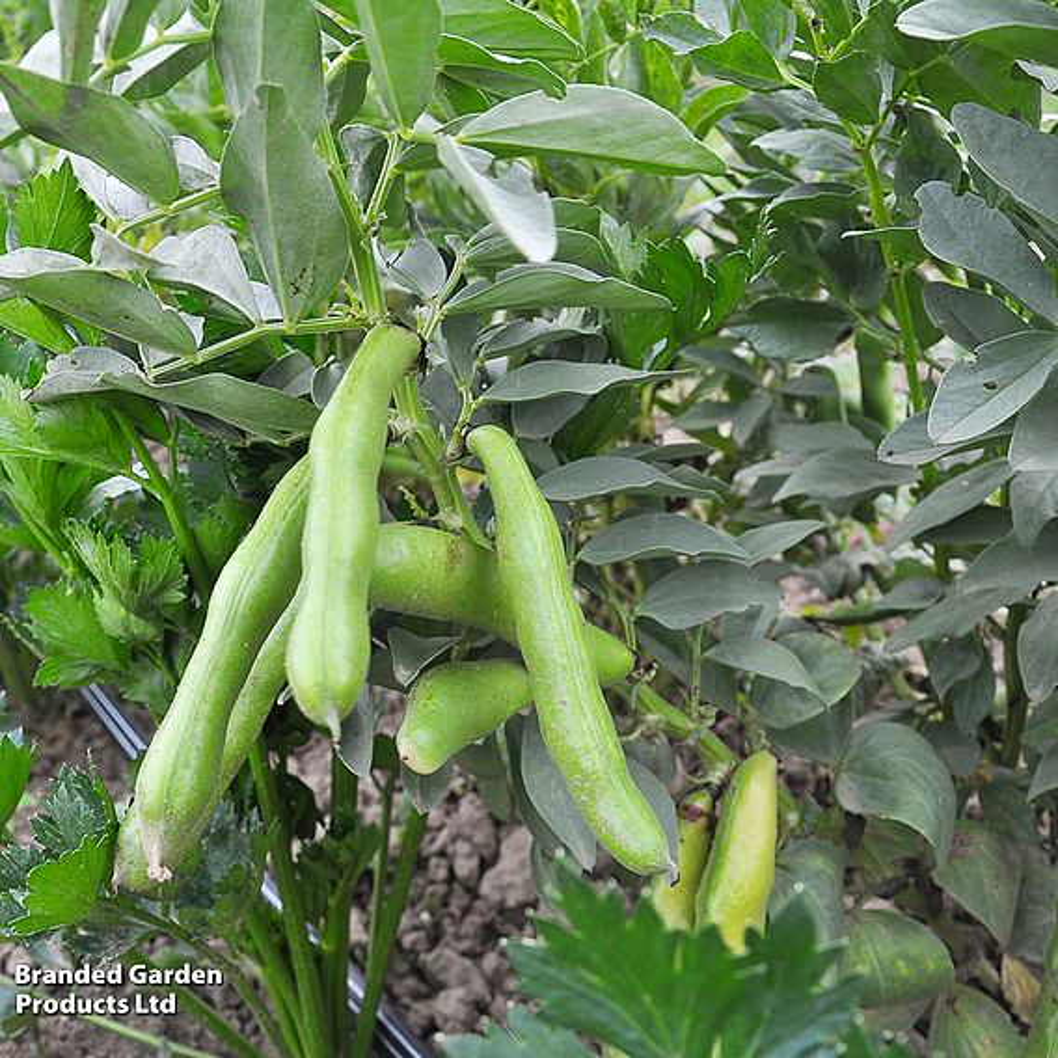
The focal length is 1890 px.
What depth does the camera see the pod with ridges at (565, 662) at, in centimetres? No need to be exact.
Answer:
The distance from the camera to the pod with ridges at (565, 662) comes out to 53 cm.
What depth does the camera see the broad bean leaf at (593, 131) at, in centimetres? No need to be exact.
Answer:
The distance from the camera to the broad bean leaf at (593, 131) comes out to 52 cm.
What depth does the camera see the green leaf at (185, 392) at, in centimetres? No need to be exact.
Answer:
The distance from the camera to the green leaf at (185, 392) comes out to 56 cm.
